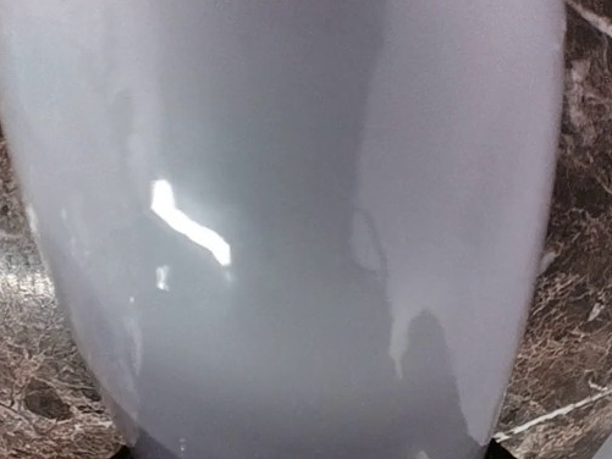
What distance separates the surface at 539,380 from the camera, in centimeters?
It's about 14.1 centimeters away.
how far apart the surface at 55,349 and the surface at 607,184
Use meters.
About 0.171 meters.
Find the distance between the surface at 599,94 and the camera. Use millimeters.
It's about 96 millimeters away.
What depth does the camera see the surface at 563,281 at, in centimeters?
Around 12.2 centimeters.
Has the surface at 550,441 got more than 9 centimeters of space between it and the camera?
yes
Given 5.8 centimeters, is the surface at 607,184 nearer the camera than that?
no
